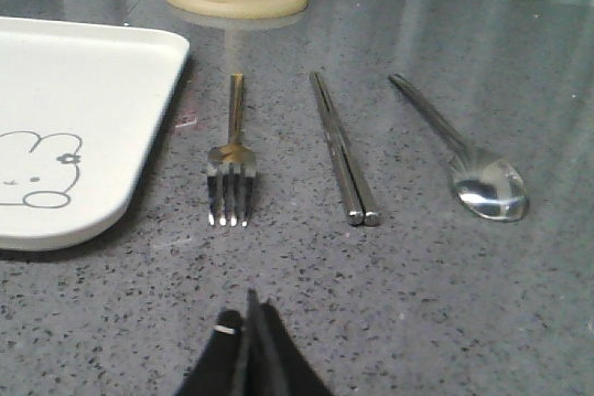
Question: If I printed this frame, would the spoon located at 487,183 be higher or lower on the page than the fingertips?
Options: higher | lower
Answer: higher

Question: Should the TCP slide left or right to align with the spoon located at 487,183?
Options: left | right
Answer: right

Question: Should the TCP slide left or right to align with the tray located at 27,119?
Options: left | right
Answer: left

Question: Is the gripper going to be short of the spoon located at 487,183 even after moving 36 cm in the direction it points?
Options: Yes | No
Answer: No

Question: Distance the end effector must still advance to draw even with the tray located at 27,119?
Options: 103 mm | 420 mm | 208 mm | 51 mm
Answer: 208 mm

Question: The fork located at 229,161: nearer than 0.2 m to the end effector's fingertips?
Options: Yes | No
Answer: Yes

